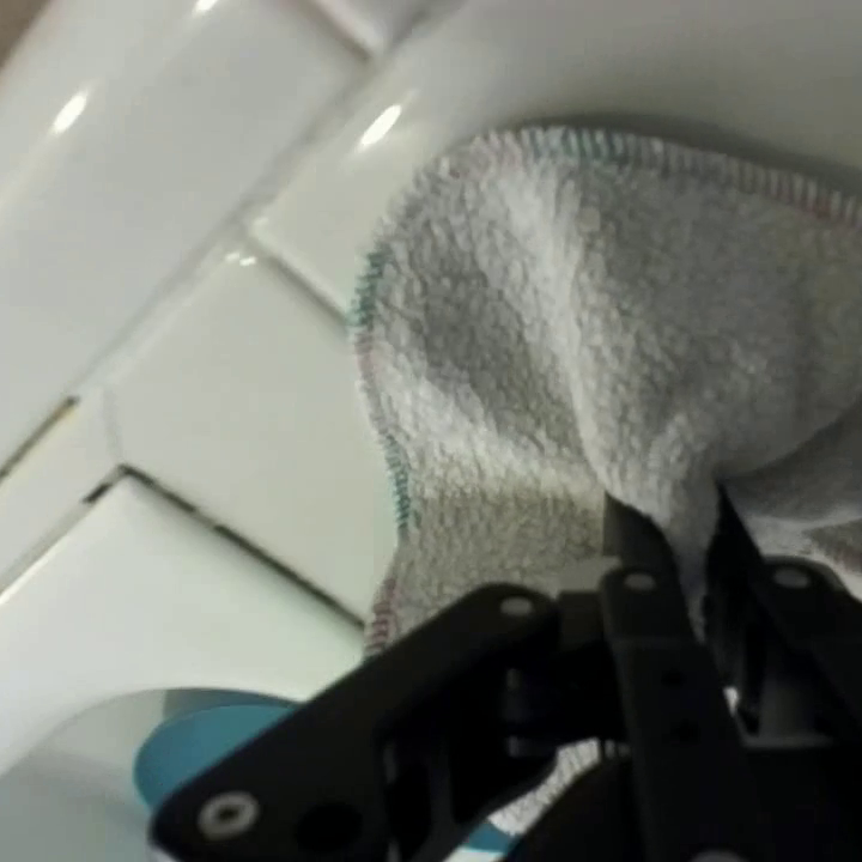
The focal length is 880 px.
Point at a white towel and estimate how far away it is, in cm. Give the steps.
Position in the image: (653, 325)
Endpoints: (629, 133), (692, 596)
Apparent span = √((692 - 629)² + (596 - 133)²) = 467 px
Actual span ≈ 7.5 cm
Distance = focal length · actual span / apparent span = 880 · 7.5 / 467 = 14.1 cm
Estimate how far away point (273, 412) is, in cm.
17.7
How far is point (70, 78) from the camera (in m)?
0.139
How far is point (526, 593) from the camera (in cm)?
12.1
